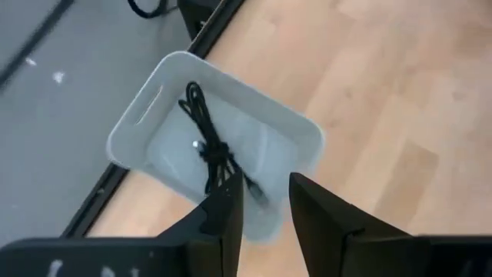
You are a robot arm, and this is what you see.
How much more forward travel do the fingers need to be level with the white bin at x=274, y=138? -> Approx. 20.9 centimetres.
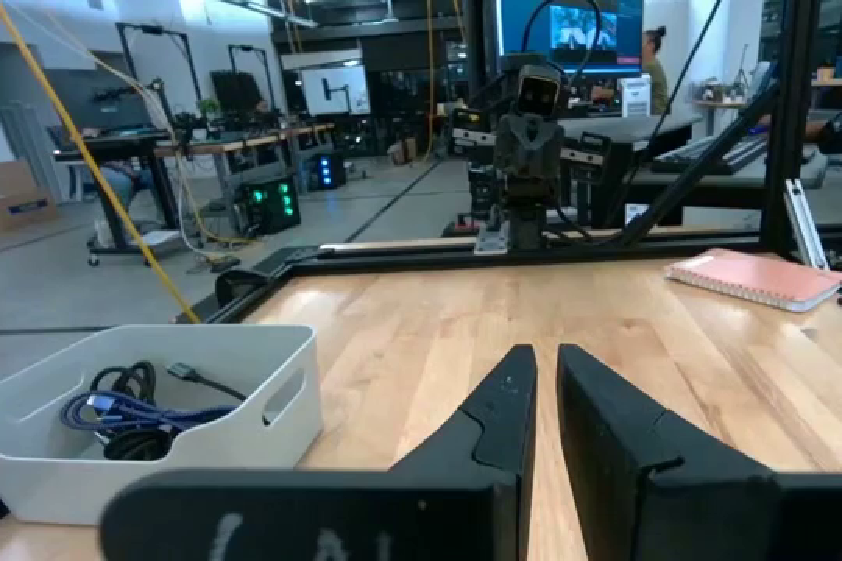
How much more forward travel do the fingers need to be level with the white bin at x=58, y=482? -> Approx. 14.4 centimetres.
